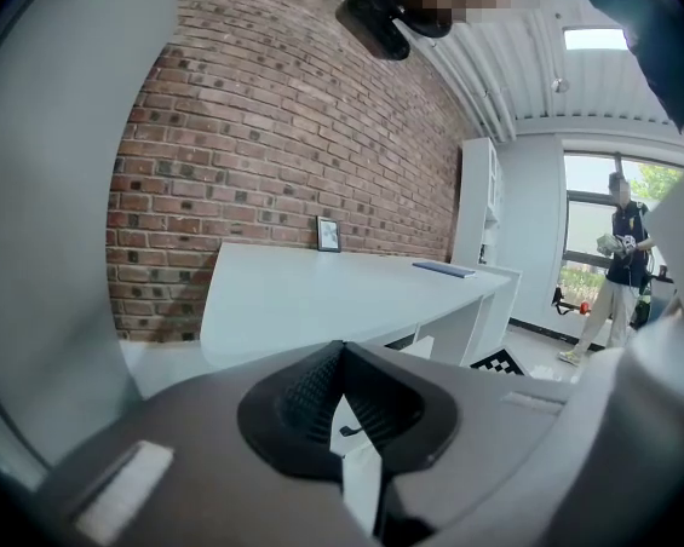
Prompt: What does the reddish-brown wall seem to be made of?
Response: brick

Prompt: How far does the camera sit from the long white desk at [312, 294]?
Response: 9.3 in

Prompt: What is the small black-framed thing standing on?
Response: the white desk

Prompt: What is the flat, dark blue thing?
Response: a book or folder

